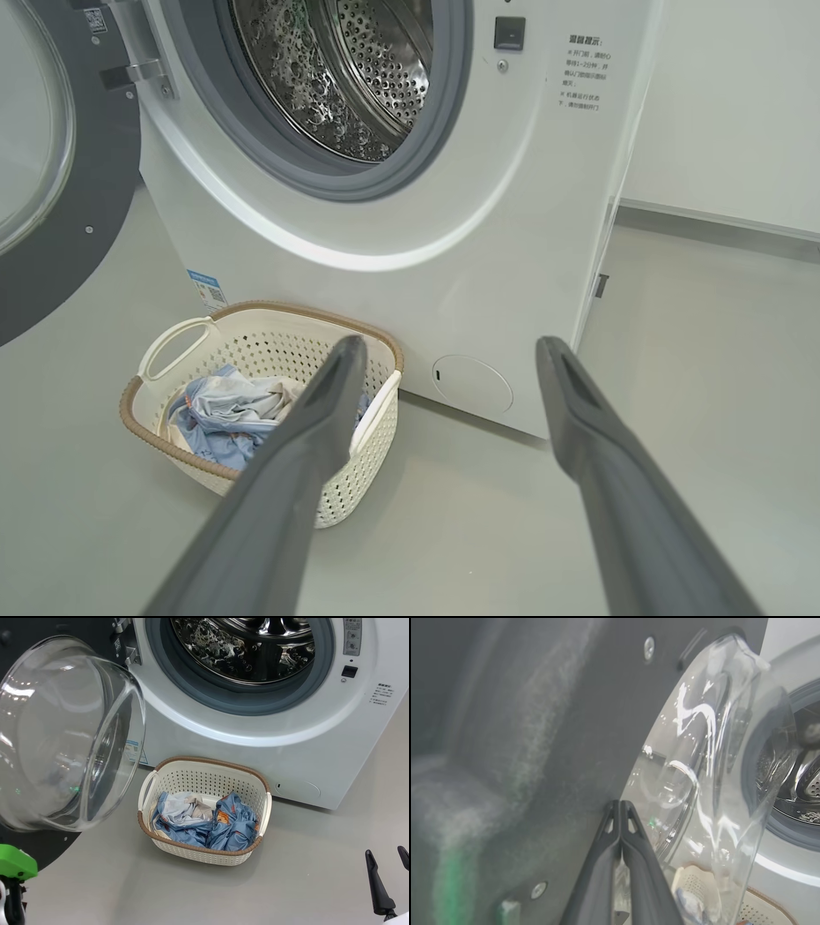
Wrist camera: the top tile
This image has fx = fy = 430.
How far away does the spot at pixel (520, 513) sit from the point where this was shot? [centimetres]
48.3 cm
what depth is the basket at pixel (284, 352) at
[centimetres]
61.8 cm
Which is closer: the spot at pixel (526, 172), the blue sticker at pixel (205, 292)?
the spot at pixel (526, 172)
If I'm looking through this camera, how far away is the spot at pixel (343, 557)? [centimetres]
45.9 cm
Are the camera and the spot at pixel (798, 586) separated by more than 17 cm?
yes
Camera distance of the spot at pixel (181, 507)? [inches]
20.5 in
